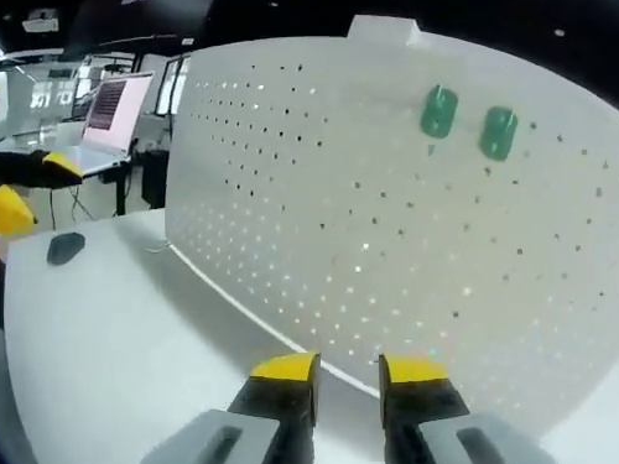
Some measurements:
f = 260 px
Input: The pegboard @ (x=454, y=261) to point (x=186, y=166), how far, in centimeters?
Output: About 40.0 cm.
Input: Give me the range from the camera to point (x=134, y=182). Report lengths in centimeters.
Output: About 279.4 cm.
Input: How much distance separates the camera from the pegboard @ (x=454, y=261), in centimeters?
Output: About 19.4 cm.
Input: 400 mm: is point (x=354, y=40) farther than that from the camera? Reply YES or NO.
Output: NO.
